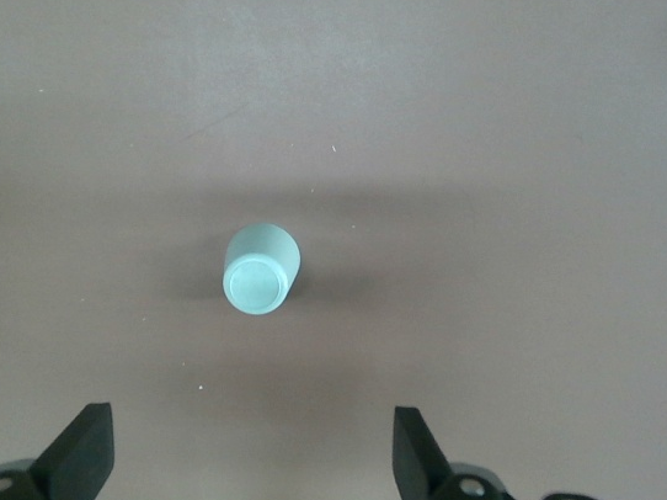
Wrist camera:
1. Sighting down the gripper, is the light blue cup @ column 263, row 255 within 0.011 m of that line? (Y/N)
N
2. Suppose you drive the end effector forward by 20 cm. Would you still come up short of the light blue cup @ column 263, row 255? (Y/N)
Y
